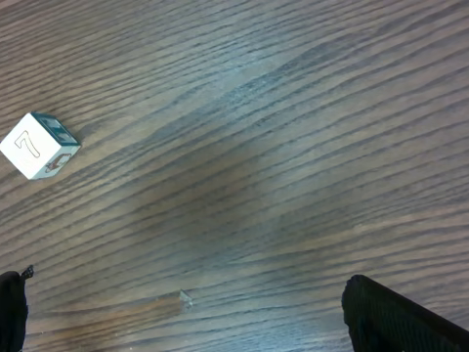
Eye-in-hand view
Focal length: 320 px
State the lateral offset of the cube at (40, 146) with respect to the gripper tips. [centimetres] 9.1 centimetres left
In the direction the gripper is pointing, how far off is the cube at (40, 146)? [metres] approx. 0.106 metres
